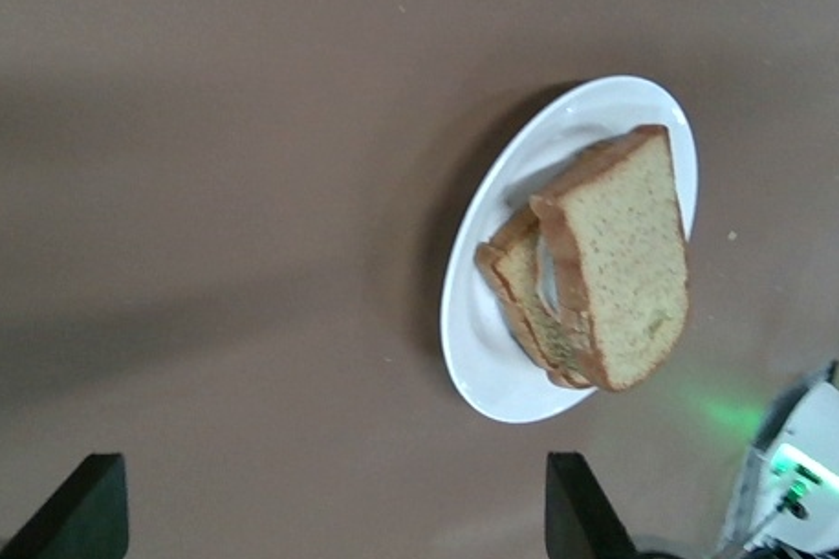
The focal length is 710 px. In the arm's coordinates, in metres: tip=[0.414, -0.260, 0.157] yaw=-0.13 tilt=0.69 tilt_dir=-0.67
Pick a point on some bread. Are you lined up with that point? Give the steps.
Bread: at (610, 219)
Going straight down, the gripper lands at: (124, 224)
Offset right in the picture ≈ 0.236 m
Offset up in the picture ≈ -0.045 m
Picture right, in the arm's axes = (cos(yaw), sin(yaw)) = (cos(-0.13), sin(-0.13)) = (0.992, -0.130)
Picture up, in the arm's axes = (-sin(yaw), cos(yaw)) = (0.130, 0.992)
Move = offset right × picture right + offset up × picture up = 0.236 × (0.992, -0.130) + (-0.045) × (0.130, 0.992) = (0.228, -0.075) m
New position = tip + move = (0.414, -0.260) + (0.228, -0.075) = (0.642, -0.335) m
Length of the move = √(0.228² + (-0.075)²) = 0.240 m
Lined up (within 0.02 m)? 0.240 ≥ 0.02, so no
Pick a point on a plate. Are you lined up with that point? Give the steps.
Plate: at (497, 378)
Going straight down, the gripper lands at: (124, 224)
Offset right in the picture ≈ 0.189 m
Offset up in the picture ≈ -0.149 m
Picture right, in the arm's axes = (cos(yaw), sin(yaw)) = (cos(-0.13), sin(-0.13)) = (0.992, -0.130)
Picture up, in the arm's axes = (-sin(yaw), cos(yaw)) = (0.130, 0.992)
Move = offset right × picture right + offset up × picture up = 0.189 × (0.992, -0.130) + (-0.149) × (0.130, 0.992) = (0.168, -0.172) m
New position = tip + move = (0.414, -0.260) + (0.168, -0.172) = (0.582, -0.432) m
Length of the move = √(0.168² + (-0.172)²) = 0.240 m
Lined up (within 0.02 m)? 0.240 ≥ 0.02, so no
